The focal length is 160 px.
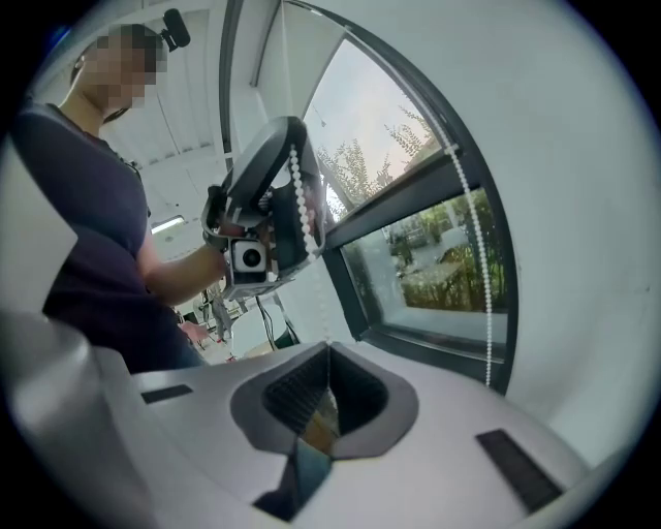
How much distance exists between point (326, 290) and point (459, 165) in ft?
2.476

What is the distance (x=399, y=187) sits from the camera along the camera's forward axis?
383mm

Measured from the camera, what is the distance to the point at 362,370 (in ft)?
0.235

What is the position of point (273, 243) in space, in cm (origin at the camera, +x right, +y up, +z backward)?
(-6.4, 2.5, -16.1)

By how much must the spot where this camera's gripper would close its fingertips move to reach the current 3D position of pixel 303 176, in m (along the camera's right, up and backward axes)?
(-0.016, 0.124, -0.006)

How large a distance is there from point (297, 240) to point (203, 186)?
316.0cm

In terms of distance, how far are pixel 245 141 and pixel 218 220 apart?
0.992 metres

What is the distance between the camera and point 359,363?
0.076m

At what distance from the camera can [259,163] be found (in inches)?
3.62

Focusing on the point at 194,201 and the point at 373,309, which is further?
the point at 194,201

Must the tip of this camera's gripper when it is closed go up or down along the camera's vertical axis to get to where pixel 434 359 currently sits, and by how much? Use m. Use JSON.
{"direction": "down", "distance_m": 0.316}

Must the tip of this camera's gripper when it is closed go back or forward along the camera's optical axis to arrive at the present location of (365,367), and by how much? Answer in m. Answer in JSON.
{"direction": "back", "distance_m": 0.035}

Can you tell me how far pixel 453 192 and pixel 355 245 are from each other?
675 mm

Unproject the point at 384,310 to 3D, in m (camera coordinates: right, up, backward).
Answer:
(0.351, -0.297, -0.987)

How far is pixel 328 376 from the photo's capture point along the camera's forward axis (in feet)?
0.326

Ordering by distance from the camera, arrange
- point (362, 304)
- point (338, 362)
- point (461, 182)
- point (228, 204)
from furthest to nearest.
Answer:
point (362, 304), point (461, 182), point (228, 204), point (338, 362)

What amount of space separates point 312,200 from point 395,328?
886 mm

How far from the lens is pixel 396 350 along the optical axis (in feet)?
2.141

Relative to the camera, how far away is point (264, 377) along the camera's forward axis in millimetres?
60

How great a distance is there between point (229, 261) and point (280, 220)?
0.063 meters

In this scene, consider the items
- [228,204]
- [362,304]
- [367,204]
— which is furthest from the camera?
[362,304]

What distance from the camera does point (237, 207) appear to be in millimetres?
125

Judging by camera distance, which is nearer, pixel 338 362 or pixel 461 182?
pixel 338 362

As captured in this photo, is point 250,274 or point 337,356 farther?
point 250,274

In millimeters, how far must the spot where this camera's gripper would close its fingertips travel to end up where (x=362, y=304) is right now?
867

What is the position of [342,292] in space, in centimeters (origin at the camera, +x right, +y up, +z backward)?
(5.9, -15.4, -87.8)

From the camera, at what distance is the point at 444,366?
17.39 inches
